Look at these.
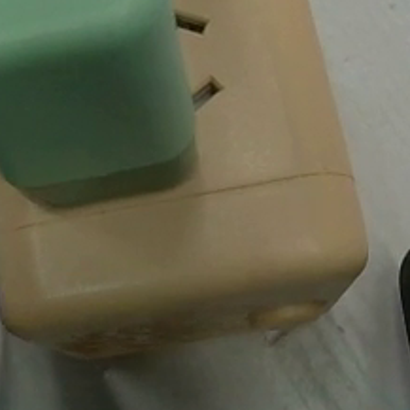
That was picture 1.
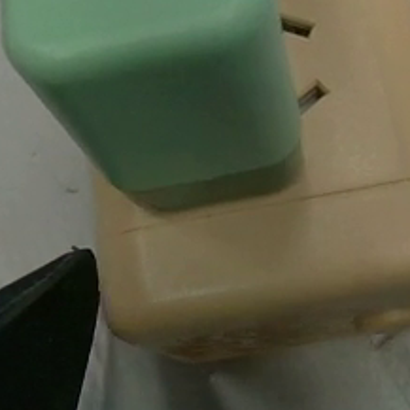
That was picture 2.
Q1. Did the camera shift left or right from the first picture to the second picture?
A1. left

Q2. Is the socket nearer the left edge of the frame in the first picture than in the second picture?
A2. yes

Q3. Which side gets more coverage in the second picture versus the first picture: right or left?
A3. left

